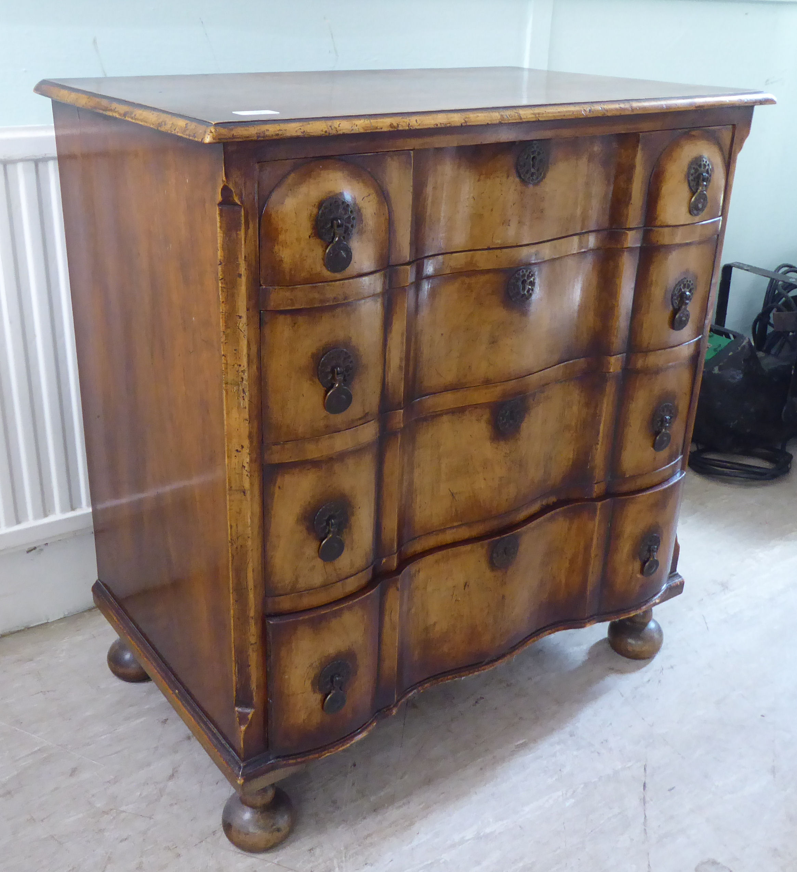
(1) Does the bun foot near column 257, row 819 sit beyond the 8 feet mark from the camera? (Y/N)
Solution: N
(2) What's the distance to the brass hardware near column 336, row 231 from the camera position (feet)? Round it.
Solution: Roughly 5 feet.
(3) Out of the spot at column 17, row 421 and the spot at column 206, row 578, which one is the farther away?
Solution: The spot at column 17, row 421, it's more distant.
(4) Does the spot at column 28, row 511 fall at a range of less than 3.9 feet from the camera? (Y/N)
Solution: N
(5) How far does the bun foot near column 257, row 819 sit from the chest of drawers near column 383, row 382 (feet)? Round it.
Solution: Around 2 feet.
